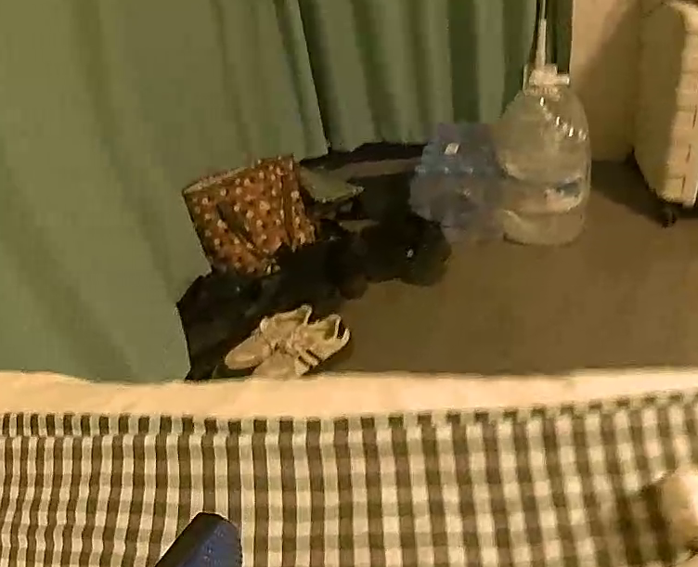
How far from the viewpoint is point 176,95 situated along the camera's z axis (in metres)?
1.30

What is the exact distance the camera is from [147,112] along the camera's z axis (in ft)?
3.91

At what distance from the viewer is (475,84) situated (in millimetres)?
1740

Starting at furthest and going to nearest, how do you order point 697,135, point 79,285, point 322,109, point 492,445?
point 322,109, point 697,135, point 79,285, point 492,445

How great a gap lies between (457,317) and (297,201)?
59.9 centimetres

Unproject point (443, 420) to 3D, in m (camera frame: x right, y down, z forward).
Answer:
(0.061, 0.090, 0.362)

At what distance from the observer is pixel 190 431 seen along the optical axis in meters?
0.39

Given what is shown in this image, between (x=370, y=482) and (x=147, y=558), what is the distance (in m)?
0.16

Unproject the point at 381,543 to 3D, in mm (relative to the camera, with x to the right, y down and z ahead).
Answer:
(15, 154, 314)

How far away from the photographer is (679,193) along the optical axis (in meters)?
1.36

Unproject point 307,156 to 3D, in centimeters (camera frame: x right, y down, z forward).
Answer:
(-15.5, -44.5, 196.6)

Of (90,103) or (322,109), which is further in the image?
(322,109)

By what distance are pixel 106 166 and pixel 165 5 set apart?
1.537ft

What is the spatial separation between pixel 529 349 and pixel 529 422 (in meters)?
0.87

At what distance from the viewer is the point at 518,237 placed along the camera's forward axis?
1440mm

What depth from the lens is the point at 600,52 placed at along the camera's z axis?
1543 millimetres

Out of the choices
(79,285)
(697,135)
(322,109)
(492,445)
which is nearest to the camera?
(492,445)

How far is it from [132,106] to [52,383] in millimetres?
775

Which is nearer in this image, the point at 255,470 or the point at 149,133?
the point at 255,470

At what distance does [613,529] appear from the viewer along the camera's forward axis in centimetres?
28.2

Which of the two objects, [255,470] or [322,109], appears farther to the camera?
[322,109]

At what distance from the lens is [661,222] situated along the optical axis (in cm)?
142.7

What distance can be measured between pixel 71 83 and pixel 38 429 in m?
0.68
